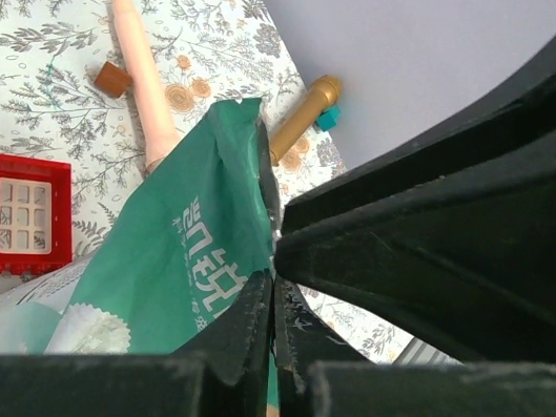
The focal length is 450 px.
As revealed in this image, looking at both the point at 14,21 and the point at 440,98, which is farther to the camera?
the point at 440,98

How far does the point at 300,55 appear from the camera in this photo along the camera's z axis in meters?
0.760

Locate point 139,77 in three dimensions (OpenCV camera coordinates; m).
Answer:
(-0.155, -0.146, 0.508)

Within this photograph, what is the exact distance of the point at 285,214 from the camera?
0.460ft

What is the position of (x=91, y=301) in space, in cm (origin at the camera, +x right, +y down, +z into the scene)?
(-7.4, 3.7, 17.7)

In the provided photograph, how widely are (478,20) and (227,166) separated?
22.66 inches

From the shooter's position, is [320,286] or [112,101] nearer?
[320,286]

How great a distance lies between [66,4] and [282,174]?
33.1 cm

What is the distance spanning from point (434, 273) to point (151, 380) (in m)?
0.097

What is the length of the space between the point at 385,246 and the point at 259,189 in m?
0.043

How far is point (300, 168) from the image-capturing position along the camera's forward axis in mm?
673

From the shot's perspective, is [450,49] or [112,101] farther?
[450,49]

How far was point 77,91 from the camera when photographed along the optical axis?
0.485 meters

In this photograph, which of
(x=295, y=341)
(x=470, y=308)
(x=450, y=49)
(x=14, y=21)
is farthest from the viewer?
(x=450, y=49)

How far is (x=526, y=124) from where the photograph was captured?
0.384 feet

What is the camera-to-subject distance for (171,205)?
0.540 ft

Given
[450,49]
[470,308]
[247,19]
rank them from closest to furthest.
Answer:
[470,308], [450,49], [247,19]

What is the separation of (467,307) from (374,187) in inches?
1.65

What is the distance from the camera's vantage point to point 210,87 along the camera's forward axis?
608 mm

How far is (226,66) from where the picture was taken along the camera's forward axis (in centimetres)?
63.9

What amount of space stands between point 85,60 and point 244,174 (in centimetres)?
44.4

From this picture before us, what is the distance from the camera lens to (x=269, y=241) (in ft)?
0.452

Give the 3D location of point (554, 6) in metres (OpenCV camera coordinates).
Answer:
(0.329, -0.240, 0.541)
